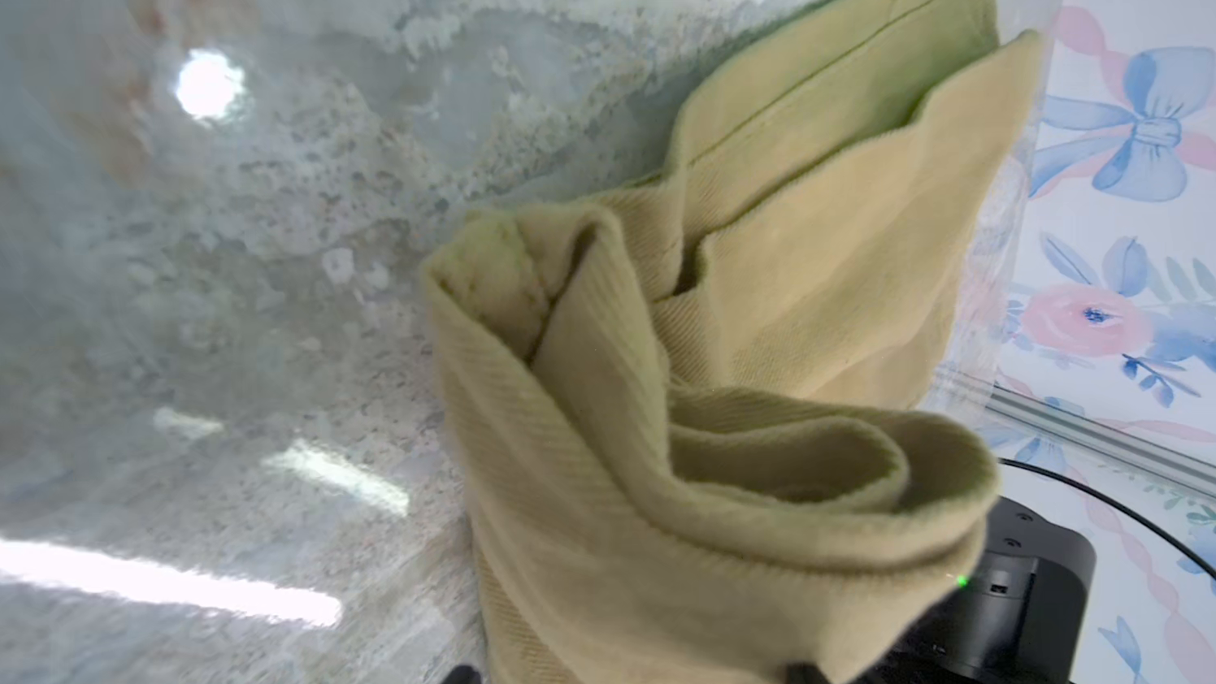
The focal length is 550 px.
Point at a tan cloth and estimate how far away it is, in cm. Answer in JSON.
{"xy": [779, 248], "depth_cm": 17.7}
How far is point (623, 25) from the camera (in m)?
0.13
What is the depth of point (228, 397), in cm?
9.8
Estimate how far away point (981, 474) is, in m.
0.10
